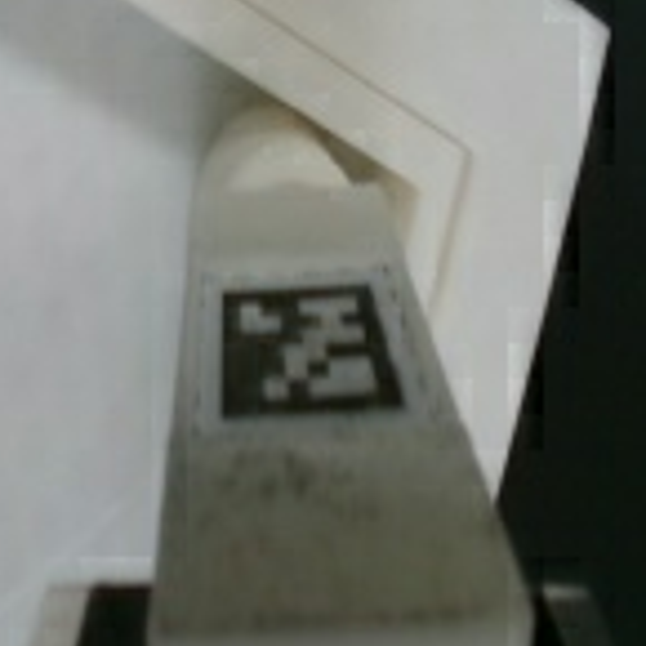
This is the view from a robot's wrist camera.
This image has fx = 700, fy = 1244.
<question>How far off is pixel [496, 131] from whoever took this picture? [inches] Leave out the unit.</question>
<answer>5.2</answer>
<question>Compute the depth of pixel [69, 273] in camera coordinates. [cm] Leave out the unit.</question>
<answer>14.3</answer>
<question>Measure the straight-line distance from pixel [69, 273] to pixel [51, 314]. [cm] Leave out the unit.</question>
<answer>0.6</answer>
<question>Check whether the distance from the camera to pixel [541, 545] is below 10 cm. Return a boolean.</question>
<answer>false</answer>
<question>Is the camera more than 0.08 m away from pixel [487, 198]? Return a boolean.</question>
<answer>true</answer>
